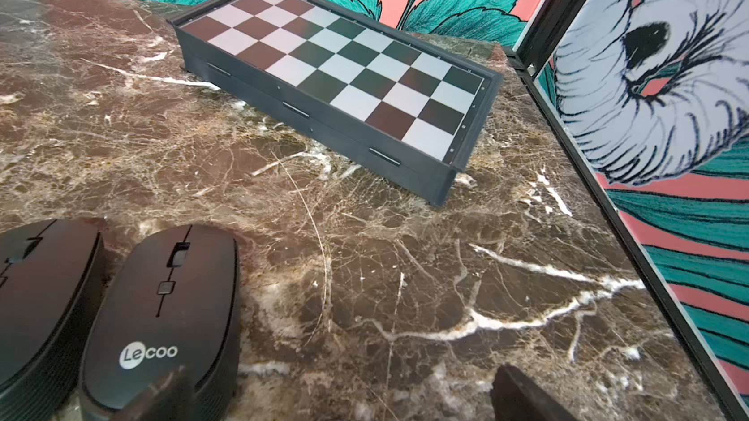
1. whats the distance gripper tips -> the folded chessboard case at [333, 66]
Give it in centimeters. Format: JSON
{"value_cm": 21}
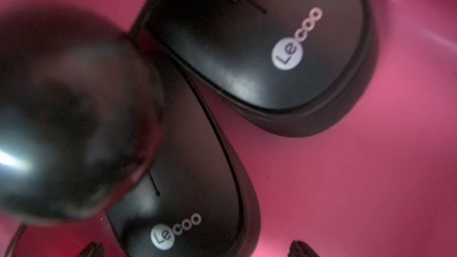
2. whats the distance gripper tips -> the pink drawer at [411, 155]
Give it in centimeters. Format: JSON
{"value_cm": 11}
